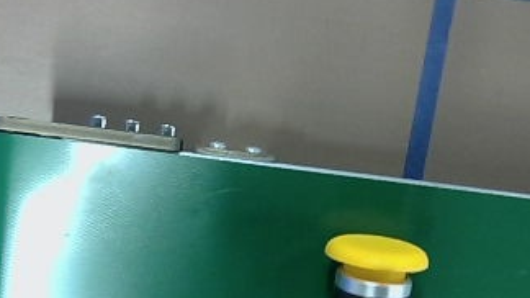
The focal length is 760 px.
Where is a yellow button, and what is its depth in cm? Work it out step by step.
Position in the image: (370, 257)
Opposite edges: (332, 258), (427, 258)
Span in pixels = 427 - 332 = 95 px
Real span ~ 3.8 cm
Depth = focal length * real span / span in pixels = 760 * 3.8 / 95 = 30.4 cm
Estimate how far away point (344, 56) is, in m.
0.36
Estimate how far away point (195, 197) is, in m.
0.31
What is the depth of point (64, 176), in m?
0.31
